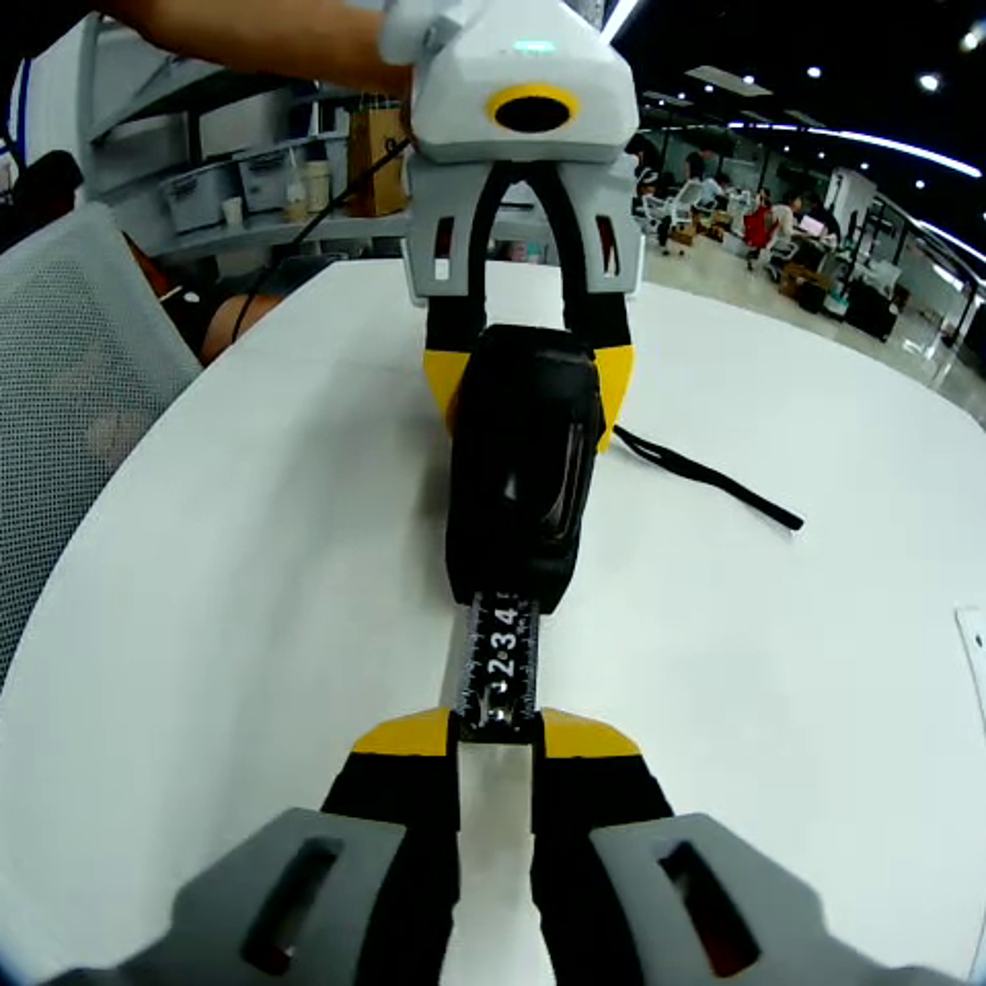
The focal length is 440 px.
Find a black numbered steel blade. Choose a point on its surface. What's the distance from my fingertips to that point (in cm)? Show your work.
Where the fingertips would meet: at (519, 705), depth ≈ 12.5 cm
Black numbered steel blade: at (498, 693), depth ≈ 11.8 cm
Ahead = object depth − fingertip depth = 11.8 − 12.5 = -0.7 cm
Right of the fingertips ≈ -0.6 cm
Down from the fingertips ≈ -0.7 cm
Straight-line distance = √(ahead² + right² + down²) = √((-0.7)² + (-0.6)² + (-0.7)²) = 1.2 cm
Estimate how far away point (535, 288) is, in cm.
40.9
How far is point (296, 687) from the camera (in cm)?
13.7
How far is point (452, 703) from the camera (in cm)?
14.0
